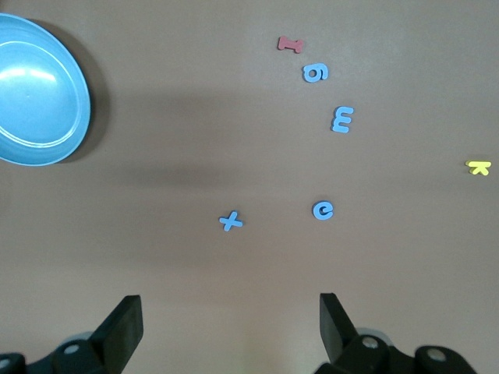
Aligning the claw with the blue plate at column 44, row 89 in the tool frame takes 28 cm to the left and 17 cm up.
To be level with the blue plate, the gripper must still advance 29 cm.
